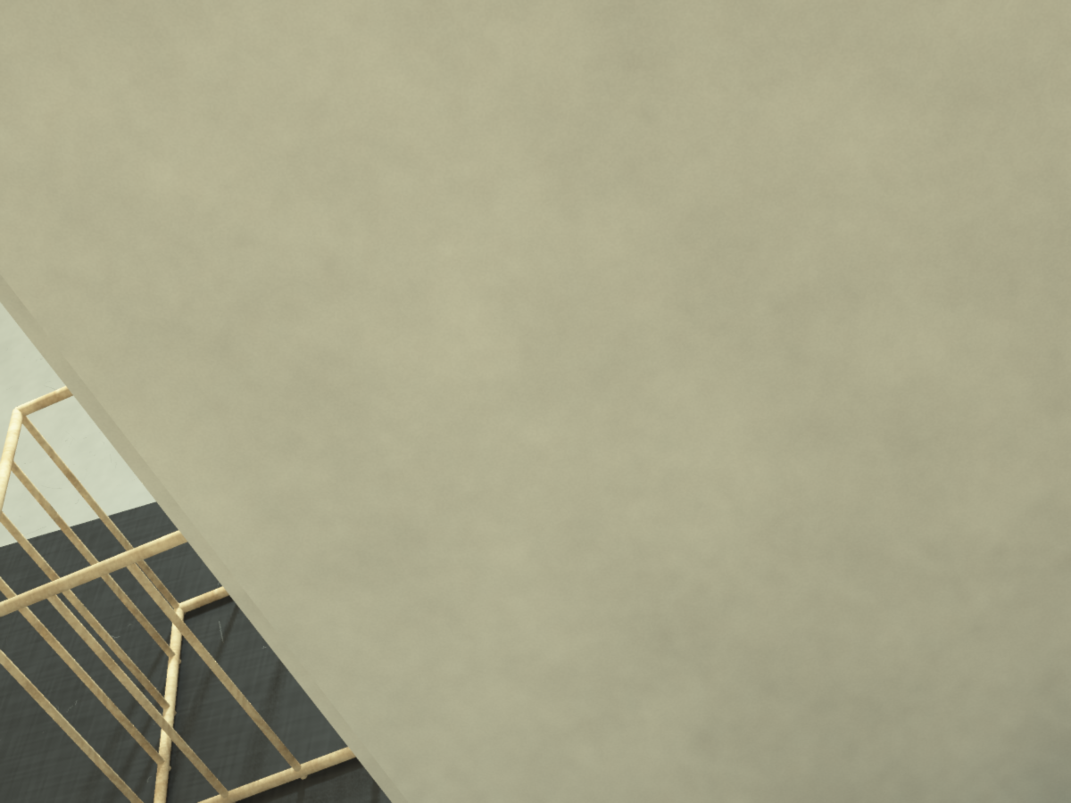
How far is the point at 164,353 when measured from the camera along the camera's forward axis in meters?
0.504

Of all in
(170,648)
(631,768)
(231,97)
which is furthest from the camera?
(170,648)

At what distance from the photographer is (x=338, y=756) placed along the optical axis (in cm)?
102.6

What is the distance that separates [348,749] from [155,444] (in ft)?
1.758

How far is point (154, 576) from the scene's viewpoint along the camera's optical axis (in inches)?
46.37

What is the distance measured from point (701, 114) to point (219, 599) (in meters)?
0.818

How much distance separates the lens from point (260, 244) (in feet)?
1.570

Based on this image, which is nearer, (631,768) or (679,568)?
(679,568)

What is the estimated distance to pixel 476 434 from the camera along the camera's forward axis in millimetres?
523

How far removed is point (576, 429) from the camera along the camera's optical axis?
522 mm

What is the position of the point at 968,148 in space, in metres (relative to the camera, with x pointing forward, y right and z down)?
(0.457, 0.116, -0.068)

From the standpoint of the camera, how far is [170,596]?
1190 millimetres

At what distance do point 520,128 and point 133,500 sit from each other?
2.150 metres

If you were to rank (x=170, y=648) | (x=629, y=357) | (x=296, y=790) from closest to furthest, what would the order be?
(x=629, y=357)
(x=296, y=790)
(x=170, y=648)

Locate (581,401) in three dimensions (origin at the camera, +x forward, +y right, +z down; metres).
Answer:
(0.515, 0.014, 0.000)

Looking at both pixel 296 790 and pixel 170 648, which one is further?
pixel 170 648

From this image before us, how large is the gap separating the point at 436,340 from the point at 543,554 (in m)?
0.094

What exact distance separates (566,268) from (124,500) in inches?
84.04

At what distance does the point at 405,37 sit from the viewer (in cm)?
43.7

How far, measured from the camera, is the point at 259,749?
1070 millimetres

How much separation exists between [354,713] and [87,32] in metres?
0.272

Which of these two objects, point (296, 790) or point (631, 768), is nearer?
point (631, 768)

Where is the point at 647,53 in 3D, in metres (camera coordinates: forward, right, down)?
(0.439, 0.029, -0.089)
